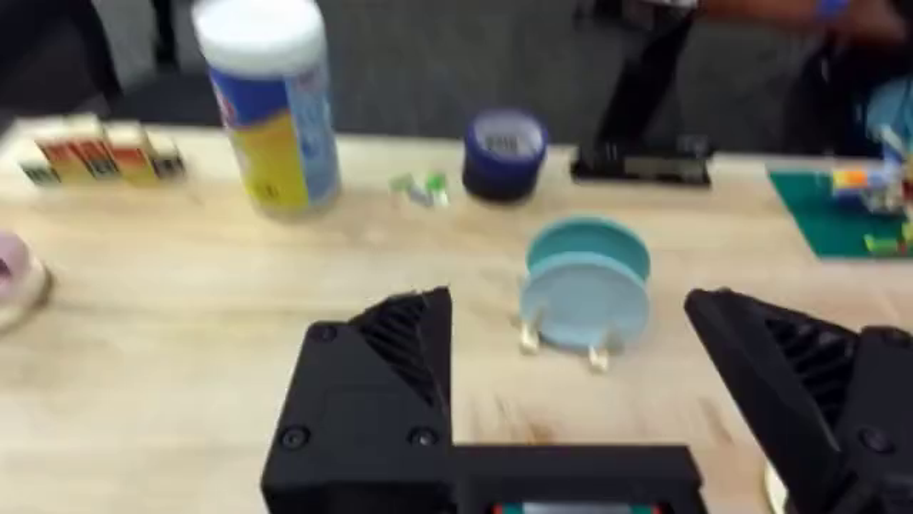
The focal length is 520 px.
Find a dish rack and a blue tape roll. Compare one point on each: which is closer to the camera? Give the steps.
Dish rack: at (564, 339), depth ≈ 50.7 cm
Blue tape roll: at (502, 153), depth ≈ 58.4 cm
Depths: 50.7 < 58.4
Answer: dish rack
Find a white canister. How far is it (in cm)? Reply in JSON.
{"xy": [268, 97], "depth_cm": 46.3}
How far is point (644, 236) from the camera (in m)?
0.619
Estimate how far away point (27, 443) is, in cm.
42.2
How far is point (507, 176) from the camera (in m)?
0.590
